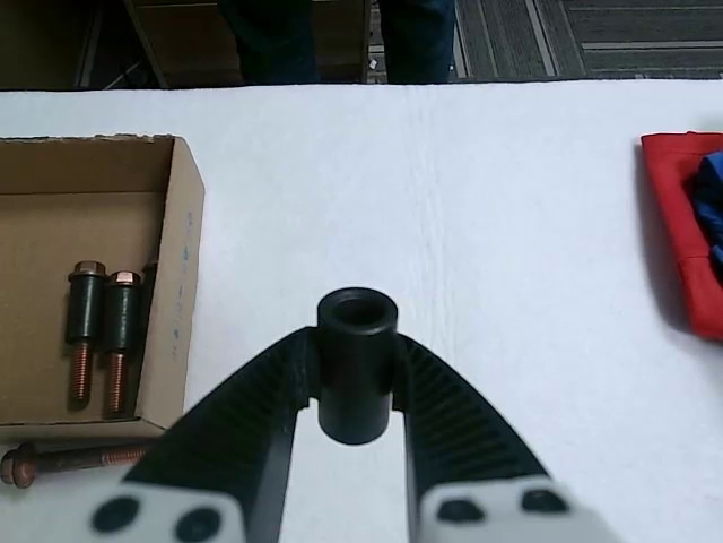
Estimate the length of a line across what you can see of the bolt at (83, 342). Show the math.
Physical size ≈ 7.8 cm
Edge pixels: (81, 405), (87, 262)
Apparent size = √((87 − 81)² + (405 − 262)²) = 143 px
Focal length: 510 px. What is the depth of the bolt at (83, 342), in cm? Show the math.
Distance = focal length × physical size / apparent size = 510 × 7.8 / 143 = 27.8 cm
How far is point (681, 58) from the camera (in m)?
1.393
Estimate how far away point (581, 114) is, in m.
0.368
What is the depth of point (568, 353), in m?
0.293
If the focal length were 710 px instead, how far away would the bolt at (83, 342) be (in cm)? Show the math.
Distance = focal length × physical size / apparent size = 710 × 7.8 / 143 = 38.7 cm
